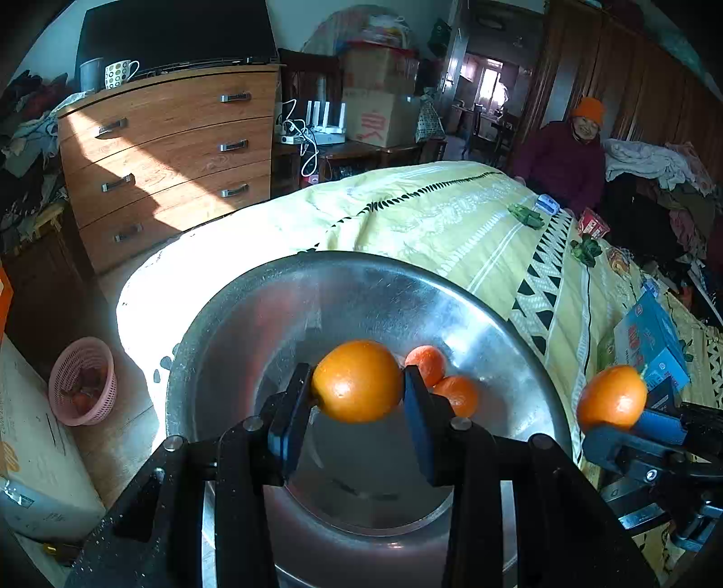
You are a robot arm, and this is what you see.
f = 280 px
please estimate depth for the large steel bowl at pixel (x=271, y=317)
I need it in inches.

roughly 7.9 in

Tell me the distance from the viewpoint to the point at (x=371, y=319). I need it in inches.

roughly 10.3 in

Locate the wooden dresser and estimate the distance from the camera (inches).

(x=167, y=149), 23.9 in

